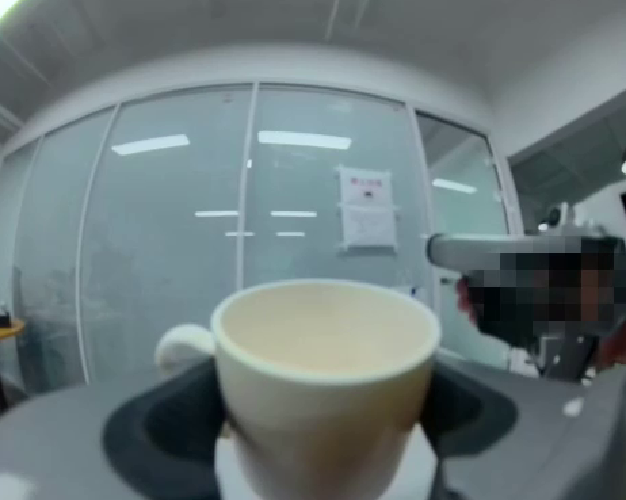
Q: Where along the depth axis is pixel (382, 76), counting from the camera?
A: Approximately 128.9 centimetres.
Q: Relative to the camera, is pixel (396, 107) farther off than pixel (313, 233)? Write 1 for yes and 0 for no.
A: 1
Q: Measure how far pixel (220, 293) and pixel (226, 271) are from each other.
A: Around 10.9 centimetres.
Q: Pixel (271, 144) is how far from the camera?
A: Close to 106.8 centimetres.
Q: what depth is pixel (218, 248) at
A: Somewhere near 95.0 centimetres.
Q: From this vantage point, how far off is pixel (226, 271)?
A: Depth: 93.9 centimetres.
